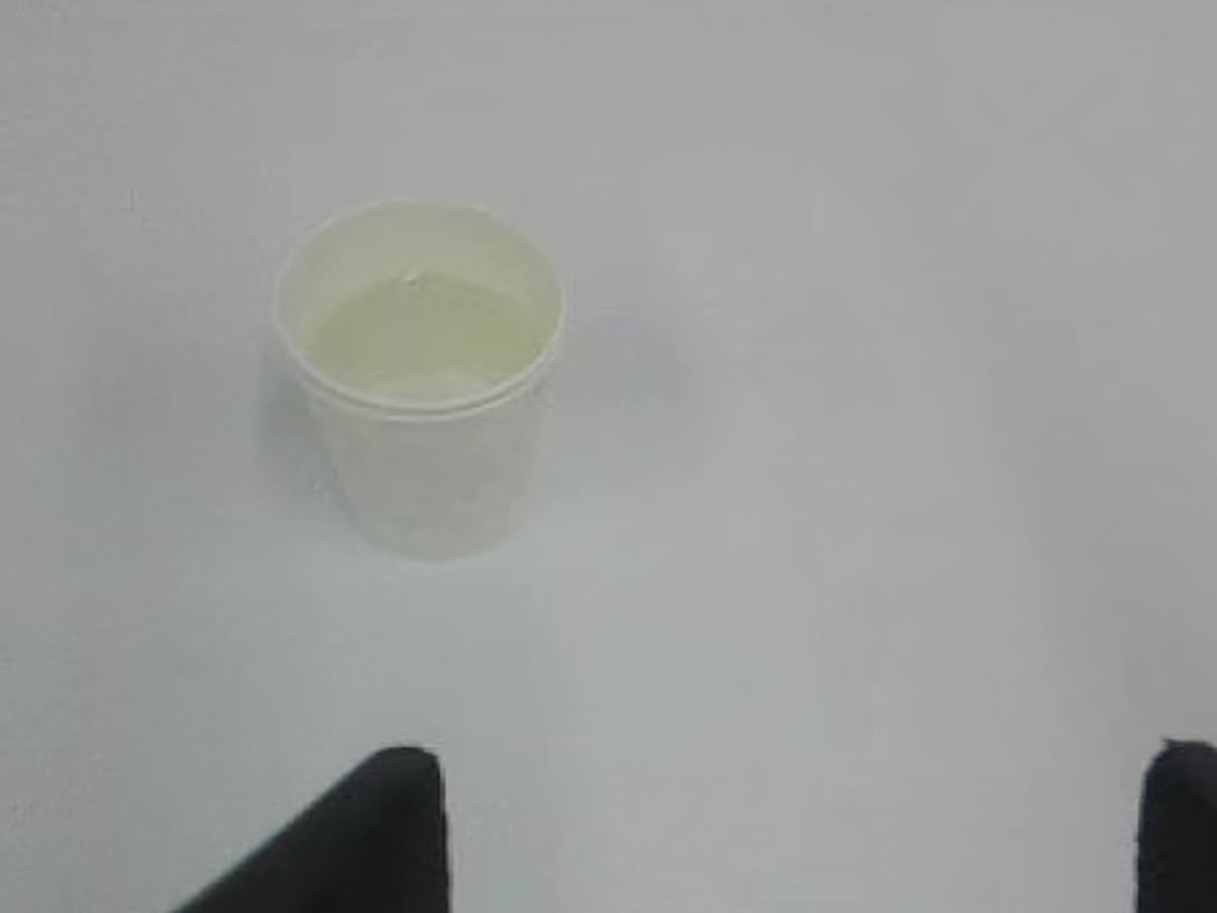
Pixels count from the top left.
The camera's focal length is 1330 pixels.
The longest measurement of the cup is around 99 mm.
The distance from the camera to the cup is 381 mm.
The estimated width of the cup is 68 mm.
